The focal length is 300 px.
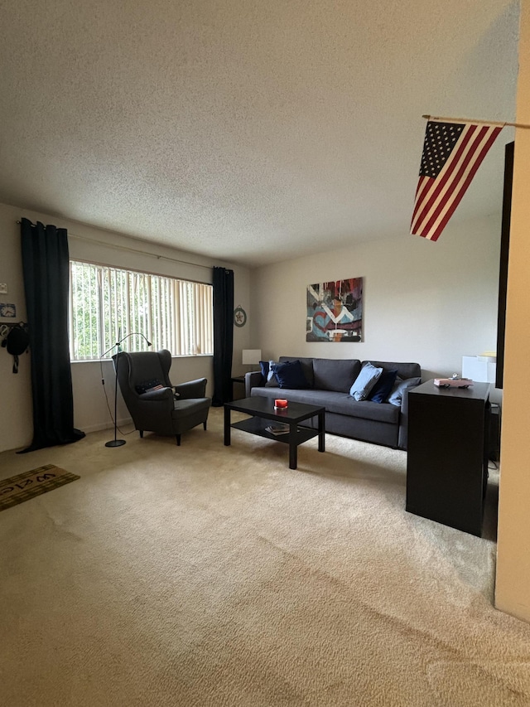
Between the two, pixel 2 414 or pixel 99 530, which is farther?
pixel 2 414

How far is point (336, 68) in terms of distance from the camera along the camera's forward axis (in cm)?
148

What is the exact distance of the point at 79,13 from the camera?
4.05 ft

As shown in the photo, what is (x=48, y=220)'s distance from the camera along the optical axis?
3.31 m

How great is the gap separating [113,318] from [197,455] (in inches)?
87.1

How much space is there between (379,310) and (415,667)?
12.5 ft

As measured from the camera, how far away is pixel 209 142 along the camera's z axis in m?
2.05

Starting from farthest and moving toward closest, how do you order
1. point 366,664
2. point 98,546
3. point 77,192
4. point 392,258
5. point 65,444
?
1. point 392,258
2. point 65,444
3. point 77,192
4. point 98,546
5. point 366,664

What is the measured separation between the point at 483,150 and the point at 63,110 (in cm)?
228

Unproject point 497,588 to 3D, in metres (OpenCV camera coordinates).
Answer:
(1.01, 1.01, 1.28)

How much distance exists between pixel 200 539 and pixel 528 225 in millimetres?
2195

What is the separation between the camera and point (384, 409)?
3.12 m

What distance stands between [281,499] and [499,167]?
3.09 metres

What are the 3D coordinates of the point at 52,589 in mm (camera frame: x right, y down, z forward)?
(-997, 1108, 1385)

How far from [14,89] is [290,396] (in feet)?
11.7

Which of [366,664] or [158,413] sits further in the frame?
[158,413]

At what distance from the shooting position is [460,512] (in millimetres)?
1796

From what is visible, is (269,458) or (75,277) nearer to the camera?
(269,458)

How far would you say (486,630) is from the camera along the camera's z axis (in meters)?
1.18

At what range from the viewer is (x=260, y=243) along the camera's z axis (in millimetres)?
4262

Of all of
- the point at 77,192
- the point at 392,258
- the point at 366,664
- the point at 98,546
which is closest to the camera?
the point at 366,664

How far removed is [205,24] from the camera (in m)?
1.27

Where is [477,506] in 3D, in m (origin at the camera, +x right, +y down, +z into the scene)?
(1.25, 0.90, 1.74)
